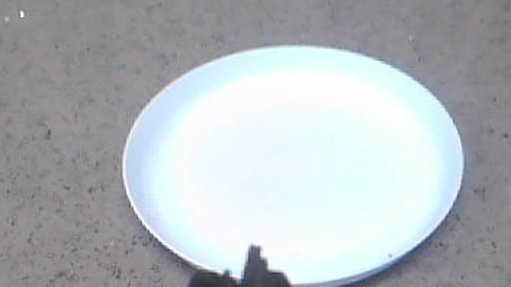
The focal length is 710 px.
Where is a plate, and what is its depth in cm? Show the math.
Position in the image: (314, 155)
Endpoints: (131, 129), (455, 199)
Size in the image = sqrt((455 - 131)^2 + (199 - 129)^2) = 331 px
Actual size: about 18.2 cm
Depth = focal length * actual size / size in the image = 710 * 18.2 / 331 = 39.0 cm
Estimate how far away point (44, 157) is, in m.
0.43
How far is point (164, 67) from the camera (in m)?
0.48
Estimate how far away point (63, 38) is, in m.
0.51
